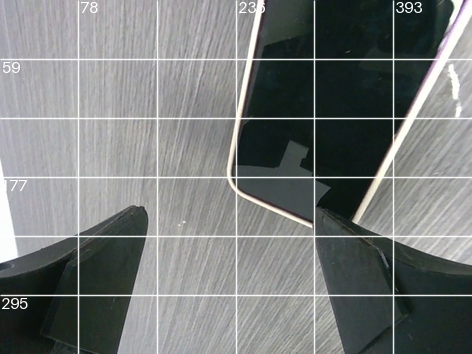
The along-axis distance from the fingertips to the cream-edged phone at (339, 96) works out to 0.9 inches.
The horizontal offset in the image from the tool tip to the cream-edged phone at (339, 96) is 1.9 inches right.
